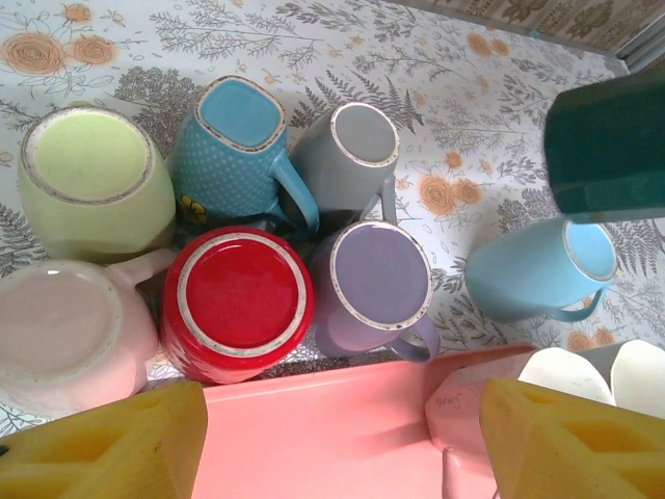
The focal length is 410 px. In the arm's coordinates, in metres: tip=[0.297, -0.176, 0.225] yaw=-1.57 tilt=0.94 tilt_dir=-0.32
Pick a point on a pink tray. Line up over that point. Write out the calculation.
Pink tray: at (330, 434)
Going straight down, the gripper lands at: (222, 420)
Gap right in the picture: about 0.078 m
Gap up in the picture: about -0.009 m
Picture right, in the arm's axes = (cos(yaw), sin(yaw)) = (cos(-1.57), sin(-1.57)) = (0.001, -1.000)
Picture up, in the arm's axes = (-sin(yaw), cos(yaw)) = (1.000, 0.001)
Move = gap right * picture right + gap up * picture up = 0.078 * (0.001, -1.000) + (-0.009) * (1.000, 0.001) = (-0.009, -0.078) m
New position = tip + move = (0.297, -0.176) + (-0.009, -0.078) = (0.288, -0.254) m
Length of the move = sqrt((-0.009)^2 + (-0.078)^2) = 0.079 m
Lined up to begin with (within 0.02 m)? 0.079 >= 0.02, so no
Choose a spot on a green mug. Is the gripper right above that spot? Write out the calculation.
Green mug: at (96, 187)
Going straight down, the gripper lands at: (222, 420)
Gap right in the picture: about -0.084 m
Gap up in the picture: about 0.100 m
Picture right, in the arm's axes = (cos(yaw), sin(yaw)) = (cos(-1.57), sin(-1.57)) = (0.001, -1.000)
Picture up, in the arm's axes = (-sin(yaw), cos(yaw)) = (1.000, 0.001)
Move = gap right * picture right + gap up * picture up = -0.084 * (0.001, -1.000) + 0.100 * (1.000, 0.001) = (0.100, 0.084) m
New position = tip + move = (0.297, -0.176) + (0.100, 0.084) = (0.397, -0.092) m
Length of the move = sqrt(0.100^2 + 0.084^2) = 0.131 m
Lined up (within 0.02 m)? 0.131 >= 0.02, so no
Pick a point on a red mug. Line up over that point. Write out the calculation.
Red mug: at (239, 293)
Going straight down, the gripper lands at: (222, 420)
Gap right in the picture: about -0.008 m (as if seen from straight overhead; perspective puts the point's pixel right of the landing spot)
Gap up in the picture: about 0.062 m
Picture right, in the arm's axes = (cos(yaw), sin(yaw)) = (cos(-1.57), sin(-1.57)) = (0.001, -1.000)
Picture up, in the arm's axes = (-sin(yaw), cos(yaw)) = (1.000, 0.001)
Move = gap right * picture right + gap up * picture up = -0.008 * (0.001, -1.000) + 0.062 * (1.000, 0.001) = (0.062, 0.008) m
New position = tip + move = (0.297, -0.176) + (0.062, 0.008) = (0.359, -0.168) m
Length of the move = sqrt(0.062^2 + 0.008^2) = 0.063 m
Lined up to begin with (within 0.02 m)? 0.063 >= 0.02, so no
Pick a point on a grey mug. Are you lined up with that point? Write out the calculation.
Grey mug: at (345, 156)
Going straight down, the gripper lands at: (222, 420)
Gap right in the picture: about 0.047 m
Gap up in the picture: about 0.153 m
Picture right, in the arm's axes = (cos(yaw), sin(yaw)) = (cos(-1.57), sin(-1.57)) = (0.001, -1.000)
Picture up, in the arm's axes = (-sin(yaw), cos(yaw)) = (1.000, 0.001)
Move = gap right * picture right + gap up * picture up = 0.047 * (0.001, -1.000) + 0.153 * (1.000, 0.001) = (0.153, -0.047) m
New position = tip + move = (0.297, -0.176) + (0.153, -0.047) = (0.450, -0.223) m
Length of the move = sqrt(0.153^2 + (-0.047)^2) = 0.160 m
Lined up (within 0.02 m)? 0.160 >= 0.02, so no
